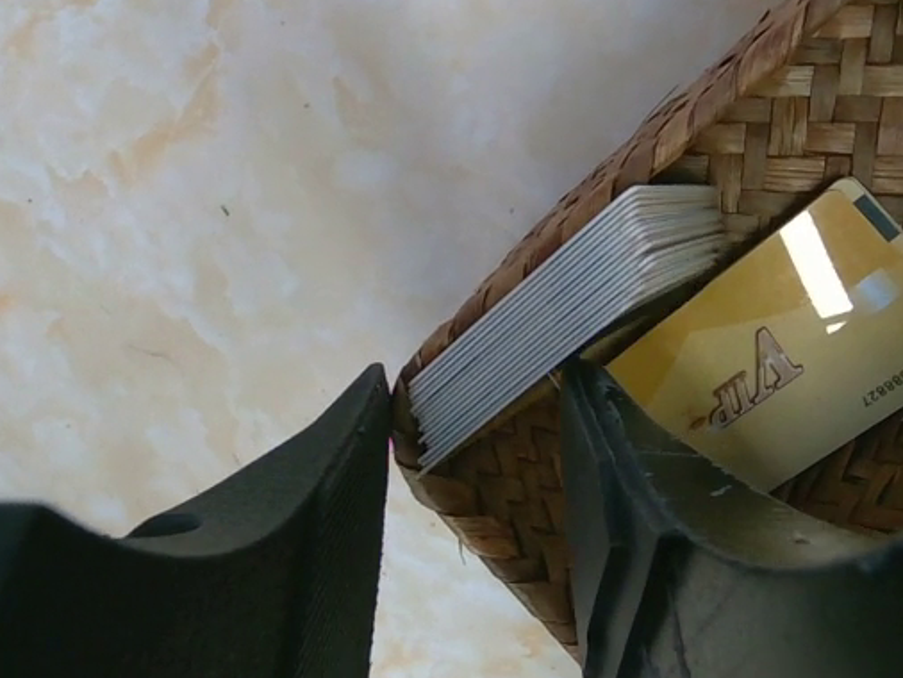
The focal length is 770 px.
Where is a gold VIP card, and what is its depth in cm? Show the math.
Pixel: (807, 334)
Edge pixels: (732, 265), (865, 431)
Apparent size = √((865 - 732)² + (431 - 265)²) = 213 px
Physical size ≈ 5.1 cm
Distance = focal length · physical size / apparent size = 770 · 5.1 / 213 = 18.4 cm
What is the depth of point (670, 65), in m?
0.190
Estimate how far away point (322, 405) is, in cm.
24.7
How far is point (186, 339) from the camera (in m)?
0.256
